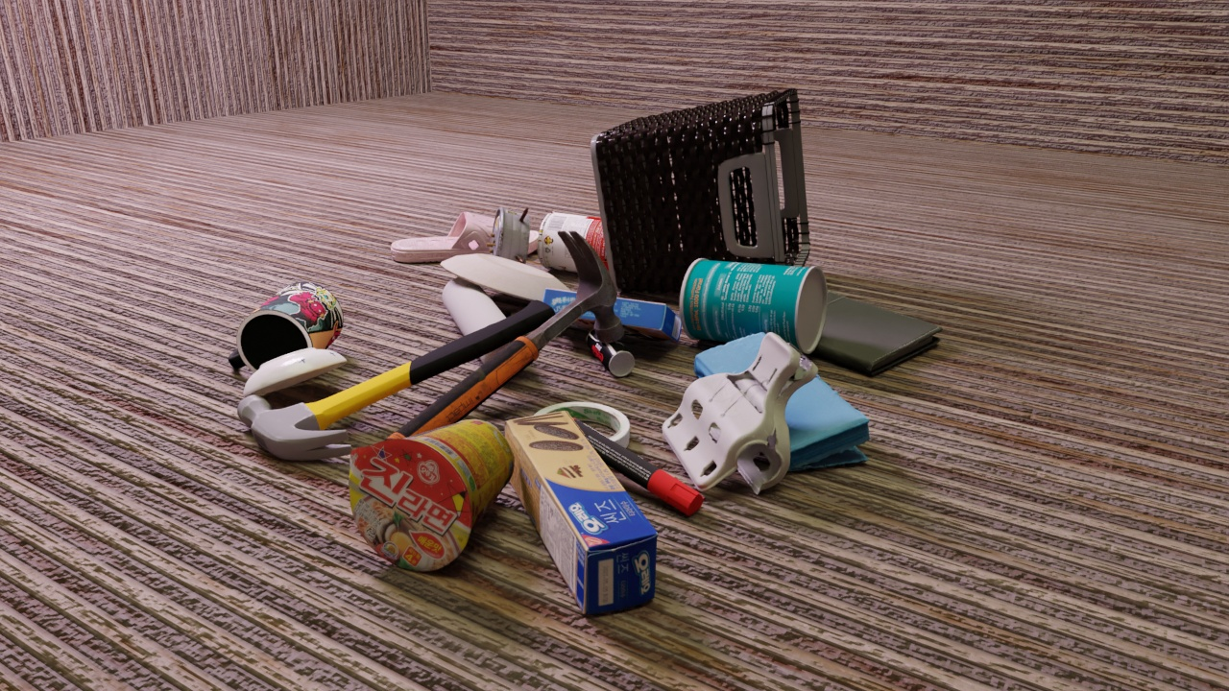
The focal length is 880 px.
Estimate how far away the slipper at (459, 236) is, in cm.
139.5
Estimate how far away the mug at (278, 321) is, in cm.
97.5
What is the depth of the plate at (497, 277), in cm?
115.9
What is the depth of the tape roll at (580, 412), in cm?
83.1
